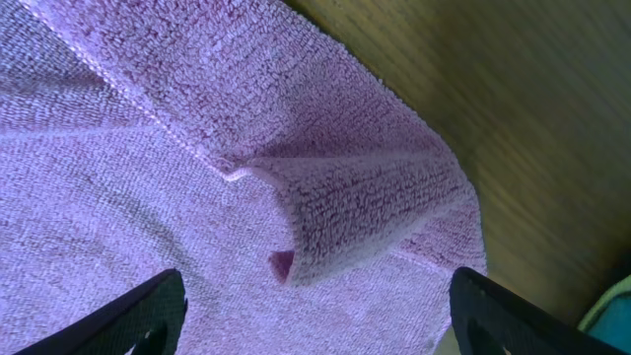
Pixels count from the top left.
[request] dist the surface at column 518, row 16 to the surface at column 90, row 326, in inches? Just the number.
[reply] 8
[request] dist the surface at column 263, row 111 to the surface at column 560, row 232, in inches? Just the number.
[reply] 8
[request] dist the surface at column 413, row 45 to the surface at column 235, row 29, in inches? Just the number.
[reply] 3
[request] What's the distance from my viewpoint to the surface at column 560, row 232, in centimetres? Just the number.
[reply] 20
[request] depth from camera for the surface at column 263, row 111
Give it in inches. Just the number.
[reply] 6
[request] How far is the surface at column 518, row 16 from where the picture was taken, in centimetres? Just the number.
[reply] 16
